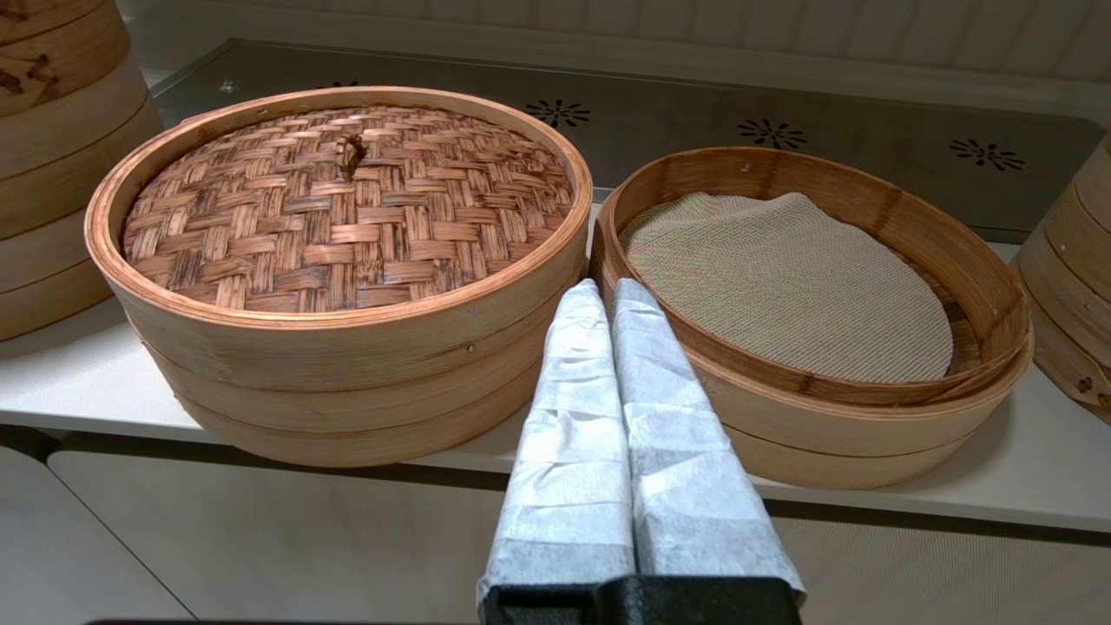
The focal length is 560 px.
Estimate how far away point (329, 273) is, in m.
0.267
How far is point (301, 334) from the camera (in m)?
0.232
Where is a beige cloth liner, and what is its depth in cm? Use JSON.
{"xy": [780, 287], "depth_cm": 39.1}
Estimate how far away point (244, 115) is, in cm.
39.4
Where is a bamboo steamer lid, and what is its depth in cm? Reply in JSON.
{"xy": [346, 209], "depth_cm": 29.8}
